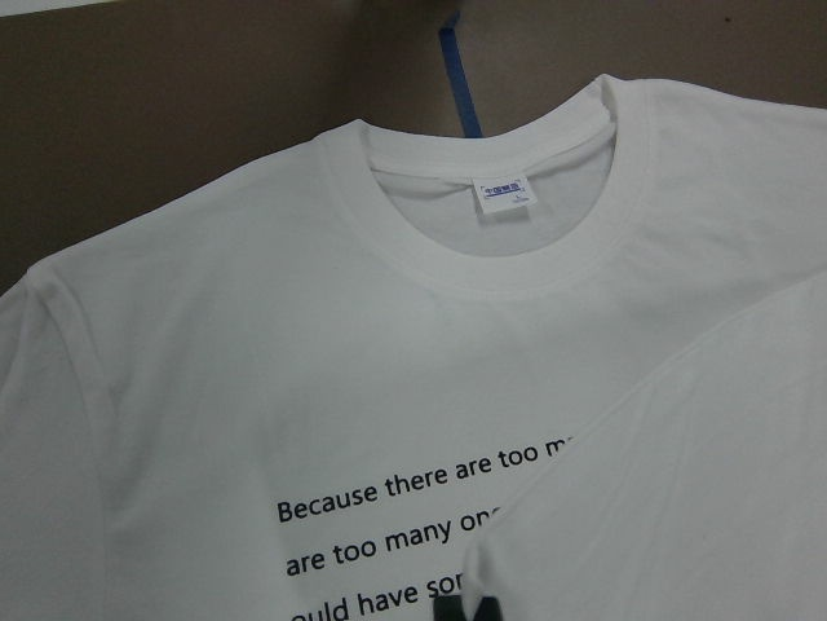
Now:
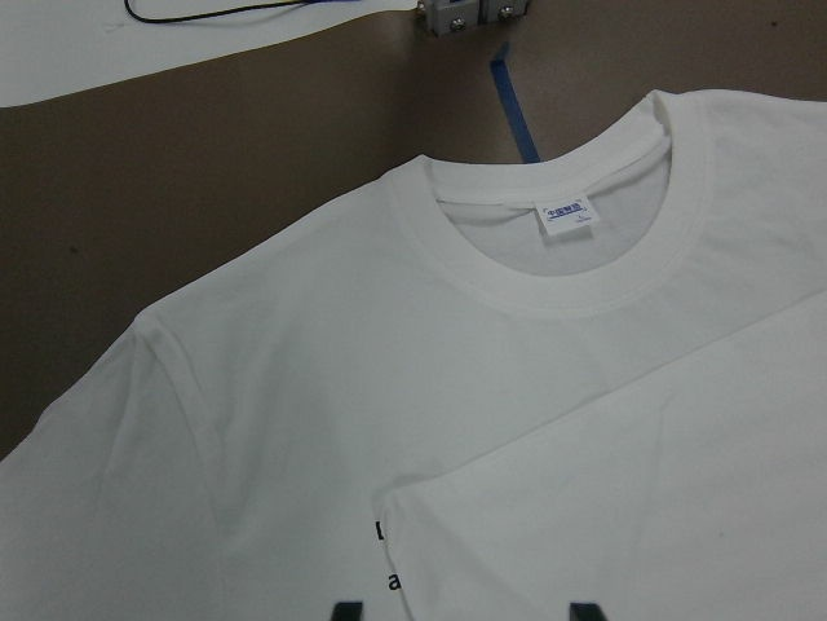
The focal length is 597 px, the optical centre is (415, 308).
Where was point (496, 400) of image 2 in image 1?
[416, 381]
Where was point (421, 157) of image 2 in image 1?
[358, 121]
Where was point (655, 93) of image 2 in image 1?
[604, 78]
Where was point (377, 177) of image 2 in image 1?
[310, 139]
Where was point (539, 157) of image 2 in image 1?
[481, 132]
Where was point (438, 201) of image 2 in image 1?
[373, 169]
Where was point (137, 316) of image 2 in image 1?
[31, 267]
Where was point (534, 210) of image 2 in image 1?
[471, 186]
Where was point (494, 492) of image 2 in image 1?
[405, 476]
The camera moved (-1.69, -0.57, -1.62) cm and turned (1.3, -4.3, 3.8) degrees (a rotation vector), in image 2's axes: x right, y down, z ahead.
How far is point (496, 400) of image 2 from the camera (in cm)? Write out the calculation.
In image 1: (416, 381)
Lens distortion: small
Without the rotation = (416, 381) rotated by (-1.3, 4.3, -3.8) degrees = (466, 393)
Parallax in x = 466 − 496 = -30 px
Pixels from centre = 466 − 415 = 51 px
Depth = (focal length × move right − pixels from centre × move ahead) / parallax = (597 × (-1.69) − 51 × (-1.62)) / (-30) = (-1008.93 − (-82.62)) / (-30) = -926.31 / (-30) = 30.9 cm
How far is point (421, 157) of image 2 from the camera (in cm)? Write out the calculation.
In image 1: (358, 121)
Lens distortion: small
Without the rotation = (358, 121) rotated by (-1.3, 4.3, -3.8) degrees = (392, 139)
Parallax in x = 392 − 421 = -29 px
Pixels from centre = 392 − 415 = -23 px
Depth = (focal length × move right − pixels from centre × move ahead) / parallax = (597 × (-1.69) − (-23) × (-1.62)) / (-29) = (-1008.93 − 37.26) / (-29) = -1046.19 / (-29) = 36.1 cm
